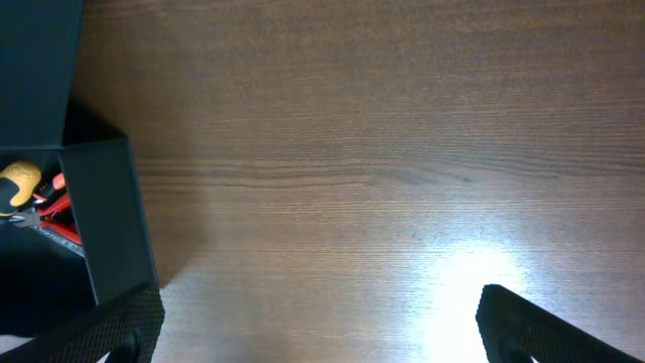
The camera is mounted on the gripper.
[request] Need to know: does aligning with the yellow-black screwdriver at 21,175 require a leftward move of the jaws?
A. No
B. Yes
[reply] B.
[request] What advance is still needed to bring the fingertips level with the yellow-black screwdriver at 21,175?
A. 67 cm
B. 22 cm
C. 38 cm
[reply] B.
